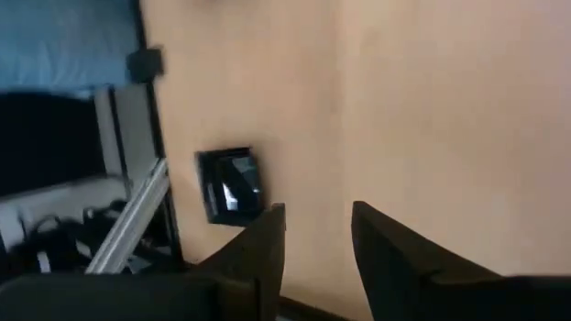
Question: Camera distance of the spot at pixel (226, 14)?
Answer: about 22 cm

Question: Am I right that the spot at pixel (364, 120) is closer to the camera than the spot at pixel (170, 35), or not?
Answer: yes

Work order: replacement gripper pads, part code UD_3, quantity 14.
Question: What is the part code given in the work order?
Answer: The part code is UD_3.

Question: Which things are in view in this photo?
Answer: The photo shows a light wooden-looking surface, a small black object, the dark gripper fingers, blue material at the upper left, and a pale metallic bar at the lower left.

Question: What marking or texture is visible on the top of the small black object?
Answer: Its dark top has a glossy look with a pale, bright patch.

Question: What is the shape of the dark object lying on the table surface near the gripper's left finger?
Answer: It is roughly square.

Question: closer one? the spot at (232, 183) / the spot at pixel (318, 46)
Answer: the spot at pixel (318, 46)

